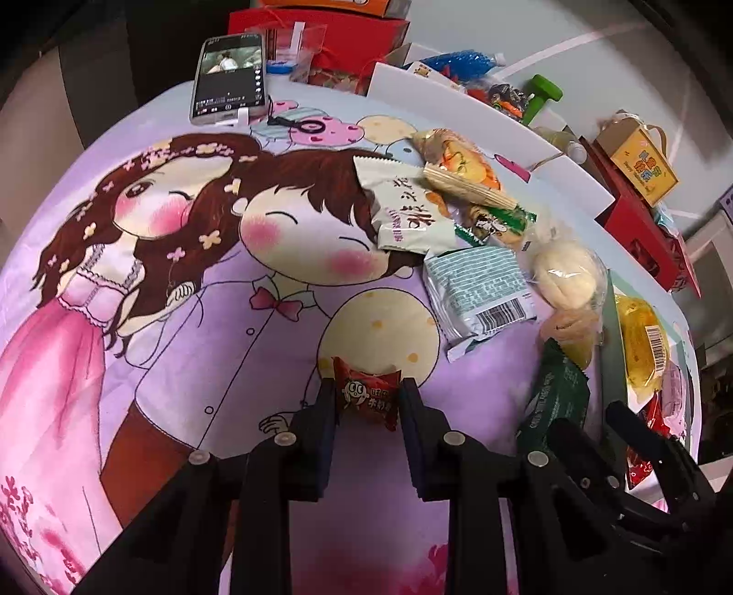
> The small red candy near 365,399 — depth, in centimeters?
11.3 cm.
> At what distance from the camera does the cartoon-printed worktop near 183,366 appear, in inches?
4.5 in.
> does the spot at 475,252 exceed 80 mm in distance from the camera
Yes.
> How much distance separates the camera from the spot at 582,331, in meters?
0.148 m.
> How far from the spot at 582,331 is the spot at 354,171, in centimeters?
19.7 cm.
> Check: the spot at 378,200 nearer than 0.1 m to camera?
No.
